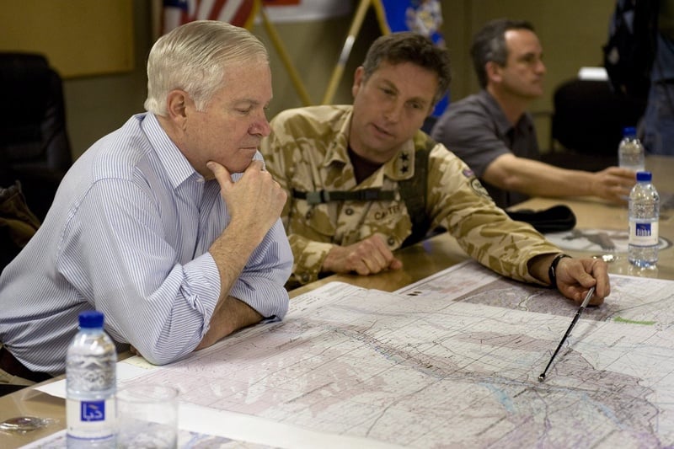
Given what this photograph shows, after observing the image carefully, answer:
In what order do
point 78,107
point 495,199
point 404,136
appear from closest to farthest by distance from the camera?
point 404,136
point 495,199
point 78,107

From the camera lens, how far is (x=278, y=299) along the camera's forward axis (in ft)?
5.82

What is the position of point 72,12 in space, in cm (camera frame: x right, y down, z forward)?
(-117, -94, 412)

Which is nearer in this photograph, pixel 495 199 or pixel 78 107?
pixel 495 199

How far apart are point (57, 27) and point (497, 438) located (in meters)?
3.36

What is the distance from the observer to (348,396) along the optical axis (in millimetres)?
1402

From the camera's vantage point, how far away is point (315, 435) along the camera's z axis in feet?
4.14

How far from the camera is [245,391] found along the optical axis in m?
1.42

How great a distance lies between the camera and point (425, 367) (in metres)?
1.53

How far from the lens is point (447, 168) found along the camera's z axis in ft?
8.13

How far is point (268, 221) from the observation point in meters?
1.68

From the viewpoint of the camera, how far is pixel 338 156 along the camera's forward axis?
2.45 m

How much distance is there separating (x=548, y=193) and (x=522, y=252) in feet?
3.56

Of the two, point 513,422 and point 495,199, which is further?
point 495,199

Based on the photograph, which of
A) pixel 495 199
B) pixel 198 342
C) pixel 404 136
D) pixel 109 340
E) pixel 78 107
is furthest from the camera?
pixel 78 107

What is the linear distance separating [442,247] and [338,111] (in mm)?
471

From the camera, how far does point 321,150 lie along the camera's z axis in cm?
249

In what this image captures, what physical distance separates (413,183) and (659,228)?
30.4 inches

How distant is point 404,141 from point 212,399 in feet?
3.97

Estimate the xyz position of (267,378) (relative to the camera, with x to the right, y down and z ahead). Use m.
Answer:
(-0.11, 0.24, 1.47)

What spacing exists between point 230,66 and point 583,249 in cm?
123

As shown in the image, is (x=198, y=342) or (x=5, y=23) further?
(x=5, y=23)

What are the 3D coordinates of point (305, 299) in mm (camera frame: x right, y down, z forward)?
(-66, 158, 1952)
